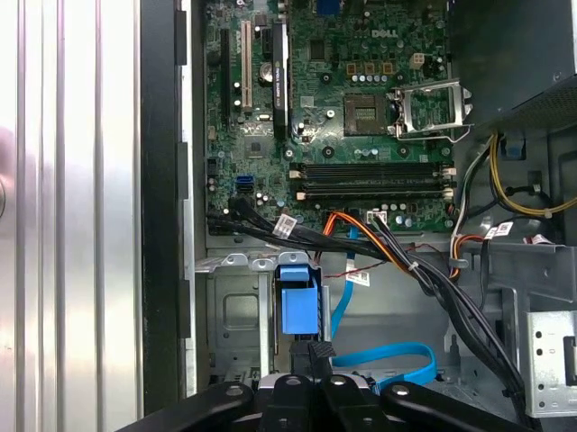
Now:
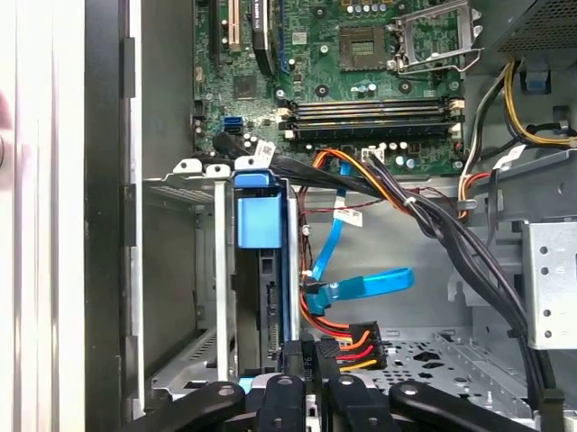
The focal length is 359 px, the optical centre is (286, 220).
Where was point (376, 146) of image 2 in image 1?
[379, 208]
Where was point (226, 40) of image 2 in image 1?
[239, 103]
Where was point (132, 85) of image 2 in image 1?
[186, 188]
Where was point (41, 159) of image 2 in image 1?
[46, 208]
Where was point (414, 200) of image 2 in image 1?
[417, 264]
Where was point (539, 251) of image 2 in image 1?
[535, 336]
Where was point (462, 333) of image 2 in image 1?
[451, 372]
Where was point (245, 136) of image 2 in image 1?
[257, 195]
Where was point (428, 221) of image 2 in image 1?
[430, 284]
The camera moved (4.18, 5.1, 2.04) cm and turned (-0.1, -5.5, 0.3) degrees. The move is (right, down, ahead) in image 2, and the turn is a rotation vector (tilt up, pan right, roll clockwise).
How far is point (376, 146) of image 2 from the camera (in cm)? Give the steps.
In image 1: (379, 208)
Lens distortion: small
Corrected for the turn = (379, 208) rotated by (0.1, 5.5, -0.3) degrees = (417, 206)
Parallax in y = 206 - 146 = 60 px
Pixels from centre = 206 - 220 = -14 px
Depth = (focal length * move down - pixels from centre * move ahead) / parallax = (359 * 5.1 - (-14) * 2.04) / 60 = (1830.9 - (-28.56)) / 60 = 1859.46 / 60 = 31.0 cm
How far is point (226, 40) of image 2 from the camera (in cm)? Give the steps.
In image 1: (239, 103)
Lens distortion: small
Corrected for the turn = (239, 103) rotated by (0.1, 5.5, -0.3) degrees = (273, 103)
Parallax in y = 103 - 40 = 63 px
Pixels from centre = 103 - 220 = -117 px
Depth = (focal length * move down - pixels from centre * move ahead) / parallax = (359 * 5.1 - (-117) * 2.04) / 63 = (1830.9 - (-238.68)) / 63 = 2069.58 / 63 = 32.9 cm
